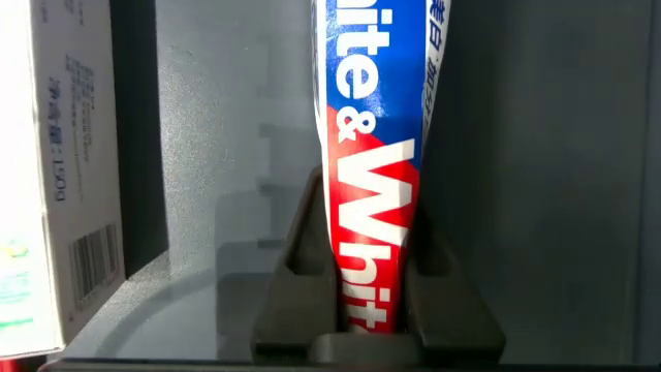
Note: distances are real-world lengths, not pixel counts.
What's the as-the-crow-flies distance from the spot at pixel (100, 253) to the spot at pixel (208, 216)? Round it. Roughly 4 cm.
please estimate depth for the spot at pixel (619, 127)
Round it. 16 cm from the camera.
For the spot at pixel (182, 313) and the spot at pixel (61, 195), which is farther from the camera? The spot at pixel (182, 313) is deeper.
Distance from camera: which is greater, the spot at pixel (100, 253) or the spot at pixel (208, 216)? The spot at pixel (208, 216).
